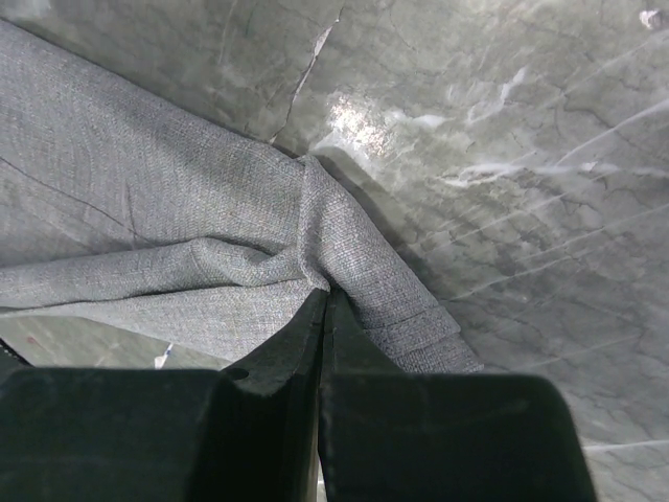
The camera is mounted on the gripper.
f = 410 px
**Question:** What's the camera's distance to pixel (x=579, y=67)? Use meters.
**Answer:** about 0.104 m

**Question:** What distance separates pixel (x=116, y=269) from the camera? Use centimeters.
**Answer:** about 18.0 cm

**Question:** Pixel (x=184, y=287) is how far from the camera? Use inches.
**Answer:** about 6.8 in

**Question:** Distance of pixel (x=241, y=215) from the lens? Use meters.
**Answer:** about 0.154 m

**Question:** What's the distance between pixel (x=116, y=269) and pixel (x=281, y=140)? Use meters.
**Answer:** about 0.098 m

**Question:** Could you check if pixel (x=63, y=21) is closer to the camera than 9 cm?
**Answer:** no

